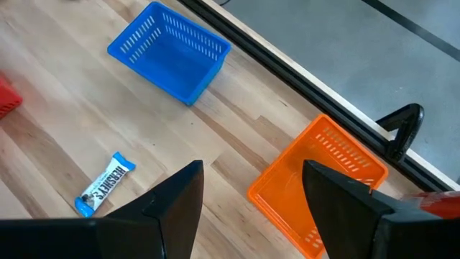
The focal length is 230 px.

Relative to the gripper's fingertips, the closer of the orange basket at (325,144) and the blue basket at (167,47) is the orange basket.
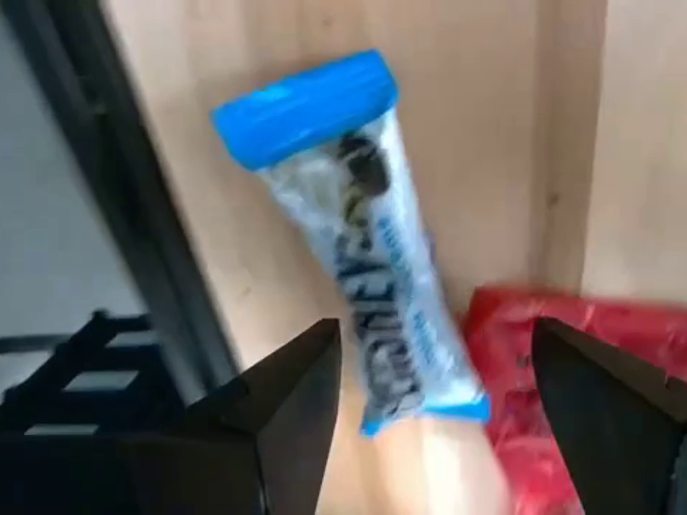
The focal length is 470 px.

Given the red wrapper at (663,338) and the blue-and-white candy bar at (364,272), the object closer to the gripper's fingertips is the blue-and-white candy bar.
